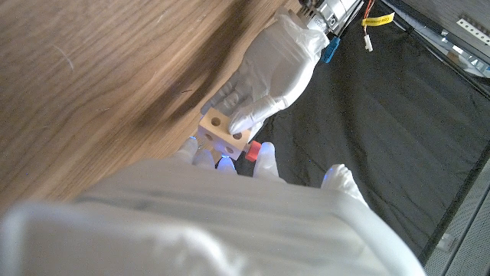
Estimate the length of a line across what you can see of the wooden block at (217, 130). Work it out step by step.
Physical size ≈ 6.6 cm
Edge pixels: (200, 120), (243, 147)
Size in pixels = √((243 − 200)² + (147 − 120)²) = 51 px
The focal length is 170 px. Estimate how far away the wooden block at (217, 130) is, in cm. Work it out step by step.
Distance from the camera = focal length × physical size ÷ size in pixels = 170 × 6.6 ÷ 51 = 22.0 cm
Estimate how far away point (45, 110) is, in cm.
14.3
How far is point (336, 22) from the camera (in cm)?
22.1
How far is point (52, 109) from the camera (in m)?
0.146
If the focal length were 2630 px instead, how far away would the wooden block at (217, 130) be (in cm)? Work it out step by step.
Distance from the camera = focal length × physical size ÷ size in pixels = 2630 × 6.6 ÷ 51 = 340.4 cm
